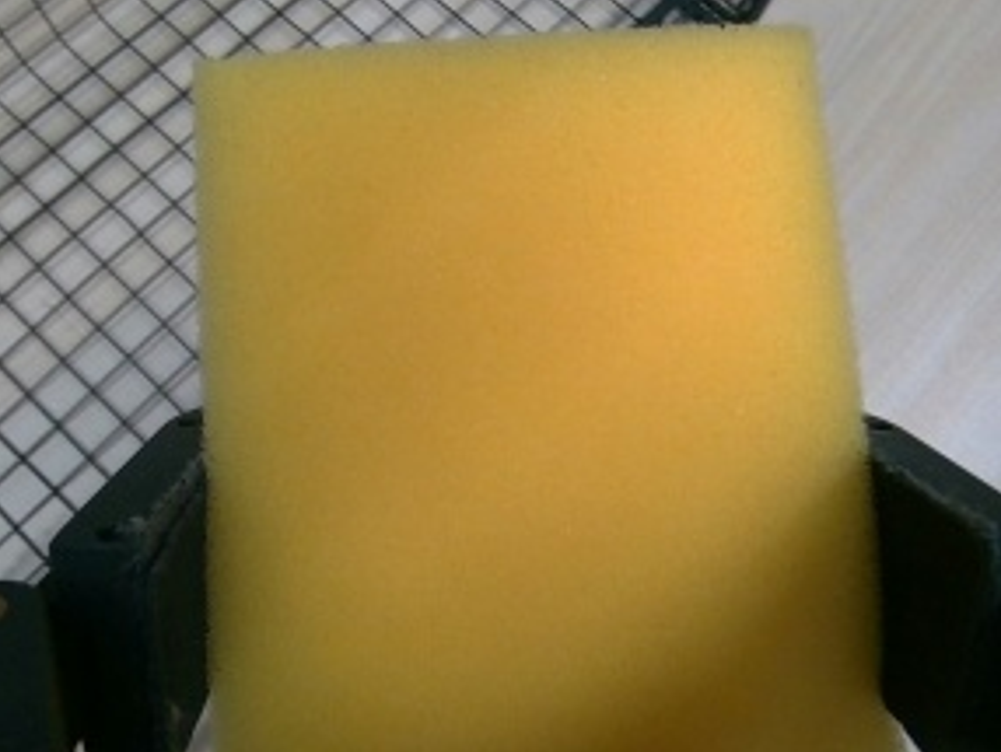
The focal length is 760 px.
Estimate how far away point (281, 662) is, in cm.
7.6
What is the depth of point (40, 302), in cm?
21.3
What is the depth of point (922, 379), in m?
0.22
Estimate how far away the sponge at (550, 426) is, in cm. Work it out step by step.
Real span ≈ 6.9 cm
Endpoints: (209, 435), (860, 419)
Apparent span = √((860 - 209)² + (435 - 419)²) = 651 px
Distance from the camera = focal length · real span / apparent span = 760 · 6.9 / 651 = 8.1 cm
